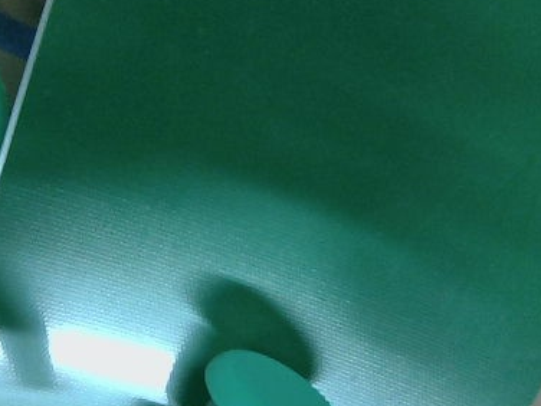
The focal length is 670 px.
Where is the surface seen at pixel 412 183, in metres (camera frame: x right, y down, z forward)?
(0.033, -0.004, 0.164)

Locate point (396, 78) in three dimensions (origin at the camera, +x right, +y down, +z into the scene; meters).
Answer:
(0.028, -0.028, 0.158)

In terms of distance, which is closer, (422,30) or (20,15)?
(422,30)

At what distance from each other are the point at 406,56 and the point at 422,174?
0.090 ft

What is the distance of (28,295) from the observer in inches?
6.06

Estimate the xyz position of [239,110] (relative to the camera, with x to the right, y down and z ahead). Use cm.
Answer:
(-0.7, -2.1, 15.3)

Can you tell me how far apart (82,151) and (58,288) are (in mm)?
33

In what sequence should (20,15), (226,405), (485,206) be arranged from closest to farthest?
(226,405) < (485,206) < (20,15)

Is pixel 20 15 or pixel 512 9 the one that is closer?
pixel 512 9

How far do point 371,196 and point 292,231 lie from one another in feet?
0.067

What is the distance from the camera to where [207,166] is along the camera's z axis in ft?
0.508

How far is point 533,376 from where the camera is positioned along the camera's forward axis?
0.588 ft

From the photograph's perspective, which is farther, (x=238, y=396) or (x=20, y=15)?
(x=20, y=15)

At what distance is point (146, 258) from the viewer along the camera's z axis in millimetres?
157

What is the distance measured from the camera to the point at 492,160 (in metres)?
0.166

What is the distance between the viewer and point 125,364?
0.162 m

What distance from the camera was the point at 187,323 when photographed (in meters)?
0.162

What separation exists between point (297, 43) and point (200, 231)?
0.156ft

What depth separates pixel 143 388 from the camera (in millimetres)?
164

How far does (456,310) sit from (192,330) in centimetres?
6.7

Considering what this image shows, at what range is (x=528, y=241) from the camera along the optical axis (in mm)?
171

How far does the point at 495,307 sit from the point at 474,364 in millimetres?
16

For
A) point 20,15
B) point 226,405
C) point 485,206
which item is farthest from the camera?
point 20,15
